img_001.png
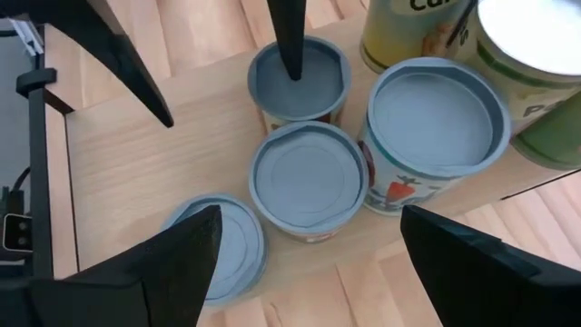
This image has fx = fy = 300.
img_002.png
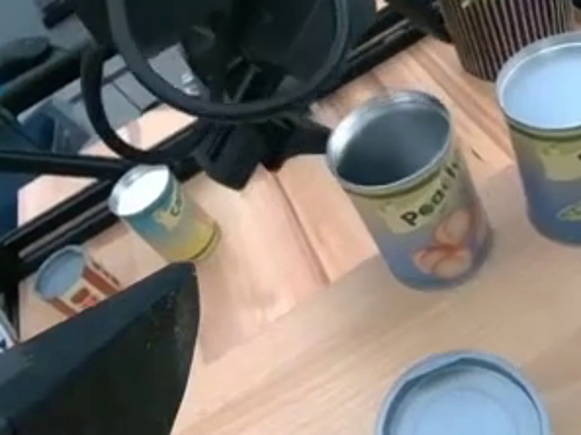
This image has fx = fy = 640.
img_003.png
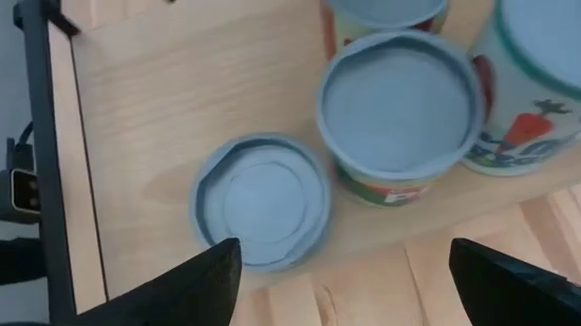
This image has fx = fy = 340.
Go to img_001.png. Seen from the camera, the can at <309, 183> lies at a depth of 0.16m.
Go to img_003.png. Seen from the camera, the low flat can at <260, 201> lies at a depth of 0.16m.
